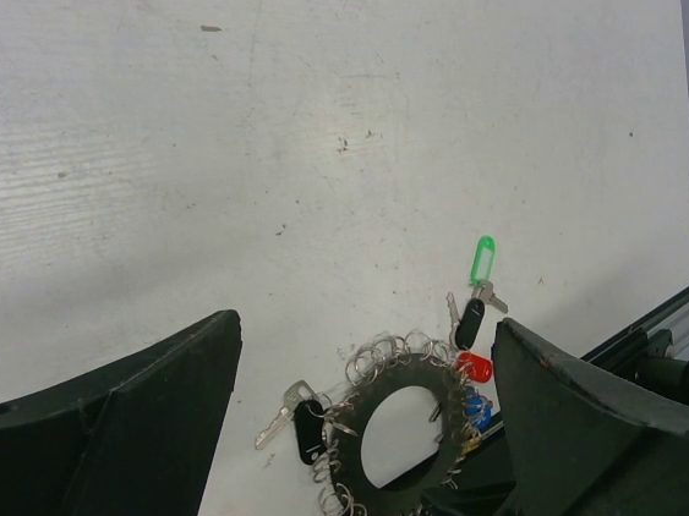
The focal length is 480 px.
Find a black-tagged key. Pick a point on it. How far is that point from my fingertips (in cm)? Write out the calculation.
Where the fingertips would meet: pixel (364, 325), depth ≈ 14.9 cm
Black-tagged key: pixel (307, 416), depth ≈ 33.8 cm
Ahead = object depth − fingertip depth = 33.8 − 14.9 = 18.9 cm
Right of the fingertips ≈ -4.6 cm
Down from the fingertips ≈ 8.6 cm
Distance = √(ahead² + right² + down²) = √(18.9² + (-4.6)² + 8.6²) = 21.3 cm
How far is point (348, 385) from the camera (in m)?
0.358
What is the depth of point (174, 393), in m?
0.104
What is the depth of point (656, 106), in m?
0.648
